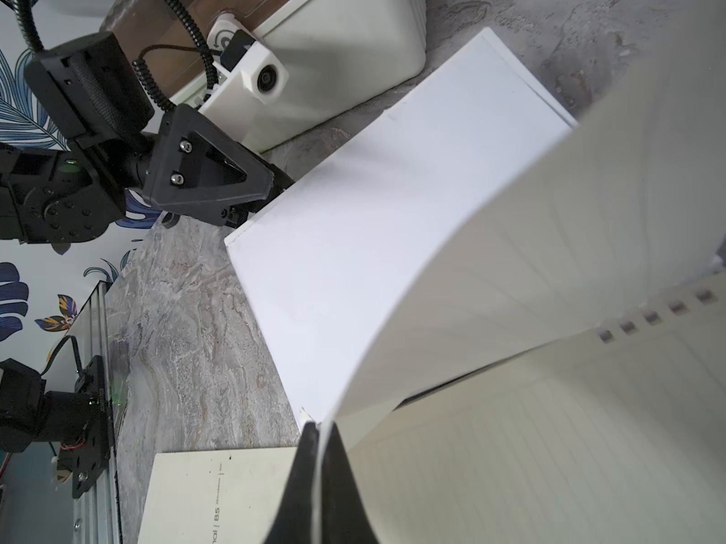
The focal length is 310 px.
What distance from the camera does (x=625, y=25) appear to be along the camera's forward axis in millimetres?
256

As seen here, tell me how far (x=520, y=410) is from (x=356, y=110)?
33.1 cm

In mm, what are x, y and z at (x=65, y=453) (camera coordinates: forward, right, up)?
(416, -458, -261)

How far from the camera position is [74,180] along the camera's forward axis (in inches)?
7.73

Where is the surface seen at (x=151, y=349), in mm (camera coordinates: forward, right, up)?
(420, -317, -108)

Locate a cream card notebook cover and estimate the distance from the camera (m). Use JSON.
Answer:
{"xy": [203, 475], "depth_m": 0.292}

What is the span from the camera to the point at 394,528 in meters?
0.206

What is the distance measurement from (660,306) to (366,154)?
0.197 metres

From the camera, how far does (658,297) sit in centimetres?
18.7

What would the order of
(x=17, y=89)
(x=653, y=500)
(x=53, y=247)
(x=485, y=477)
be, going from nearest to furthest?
1. (x=653, y=500)
2. (x=485, y=477)
3. (x=17, y=89)
4. (x=53, y=247)

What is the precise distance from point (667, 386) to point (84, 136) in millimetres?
370

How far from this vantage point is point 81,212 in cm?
20.4

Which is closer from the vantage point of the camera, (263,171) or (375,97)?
(263,171)

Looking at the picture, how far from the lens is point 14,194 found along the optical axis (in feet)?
0.603

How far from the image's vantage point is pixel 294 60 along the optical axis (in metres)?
0.311

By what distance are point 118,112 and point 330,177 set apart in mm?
152

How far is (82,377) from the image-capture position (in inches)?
18.03

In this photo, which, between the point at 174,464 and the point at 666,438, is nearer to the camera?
the point at 666,438
